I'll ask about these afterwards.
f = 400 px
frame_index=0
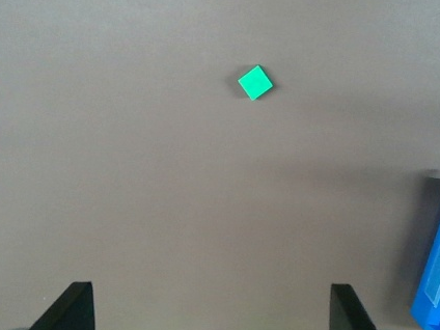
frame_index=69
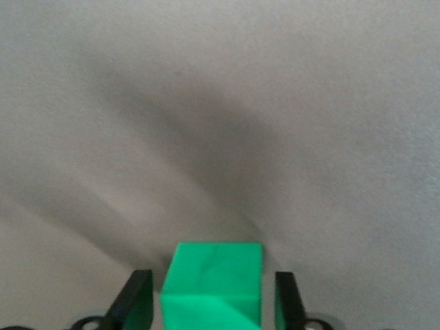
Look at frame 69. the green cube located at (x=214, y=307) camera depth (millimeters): 135
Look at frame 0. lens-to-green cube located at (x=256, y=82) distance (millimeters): 557
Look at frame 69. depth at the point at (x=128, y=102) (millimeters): 143
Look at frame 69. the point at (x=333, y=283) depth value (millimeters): 157
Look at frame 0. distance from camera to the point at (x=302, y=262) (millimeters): 658
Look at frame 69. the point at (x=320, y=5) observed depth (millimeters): 124
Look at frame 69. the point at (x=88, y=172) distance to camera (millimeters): 154
